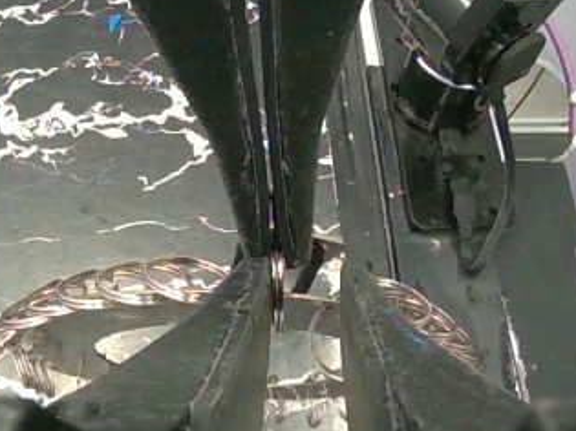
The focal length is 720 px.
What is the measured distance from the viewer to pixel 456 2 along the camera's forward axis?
368mm

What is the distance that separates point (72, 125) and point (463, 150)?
0.848ft

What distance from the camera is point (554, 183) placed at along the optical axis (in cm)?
48.1

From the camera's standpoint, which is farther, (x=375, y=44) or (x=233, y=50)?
(x=375, y=44)

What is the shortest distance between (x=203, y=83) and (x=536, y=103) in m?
0.44

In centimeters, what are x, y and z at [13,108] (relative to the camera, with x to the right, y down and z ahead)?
(-17.9, -7.0, 47.0)

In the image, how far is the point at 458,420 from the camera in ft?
0.23

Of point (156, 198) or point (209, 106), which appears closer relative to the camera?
point (209, 106)

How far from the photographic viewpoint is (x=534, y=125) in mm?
500

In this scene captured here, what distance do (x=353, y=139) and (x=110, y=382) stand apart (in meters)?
0.41

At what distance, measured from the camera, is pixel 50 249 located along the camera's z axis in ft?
1.41

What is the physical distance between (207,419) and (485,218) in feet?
1.33

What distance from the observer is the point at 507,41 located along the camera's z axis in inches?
14.78

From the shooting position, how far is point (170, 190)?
45.4cm

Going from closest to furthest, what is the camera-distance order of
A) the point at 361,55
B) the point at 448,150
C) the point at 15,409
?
the point at 15,409 → the point at 448,150 → the point at 361,55

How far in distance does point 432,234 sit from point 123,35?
0.834 feet

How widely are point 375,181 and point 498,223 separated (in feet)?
0.27

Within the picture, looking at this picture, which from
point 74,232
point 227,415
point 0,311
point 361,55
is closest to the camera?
point 227,415

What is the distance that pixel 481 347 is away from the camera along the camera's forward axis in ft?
1.41

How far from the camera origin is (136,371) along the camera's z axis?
0.09 metres

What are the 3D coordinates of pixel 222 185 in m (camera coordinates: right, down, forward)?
(-0.042, -0.019, 0.459)

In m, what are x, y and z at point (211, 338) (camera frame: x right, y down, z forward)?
(-0.010, 0.017, 0.100)
